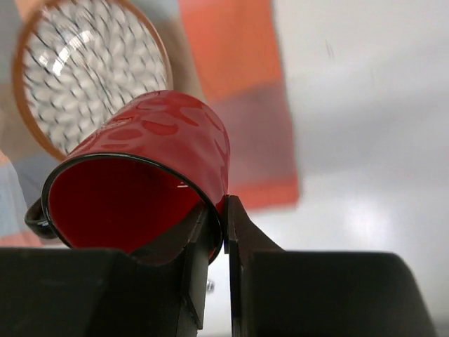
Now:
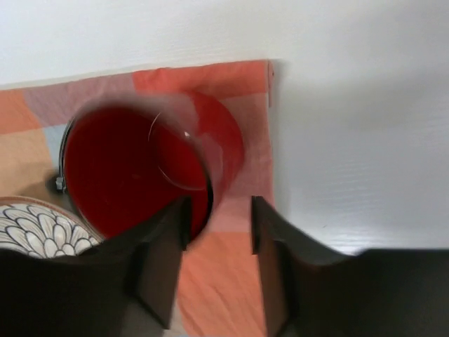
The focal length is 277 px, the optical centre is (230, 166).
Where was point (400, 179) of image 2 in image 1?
out of view
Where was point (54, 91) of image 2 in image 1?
out of view
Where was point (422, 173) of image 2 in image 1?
out of view
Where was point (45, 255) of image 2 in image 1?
[86, 67]
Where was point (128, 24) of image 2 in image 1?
out of view
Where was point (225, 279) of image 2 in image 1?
[231, 40]
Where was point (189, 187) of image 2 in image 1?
out of view
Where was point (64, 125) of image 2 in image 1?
out of view
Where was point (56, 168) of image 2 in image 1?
out of view
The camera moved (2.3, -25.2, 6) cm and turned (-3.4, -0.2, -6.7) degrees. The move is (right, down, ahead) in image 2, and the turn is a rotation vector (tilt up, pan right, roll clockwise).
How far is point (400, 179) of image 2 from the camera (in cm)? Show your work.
Same point in image 1: out of view, so can't triangulate
Depth: about 19.2 cm
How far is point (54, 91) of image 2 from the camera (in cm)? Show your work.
Same point in image 1: out of view, so can't triangulate
Depth: about 23.0 cm
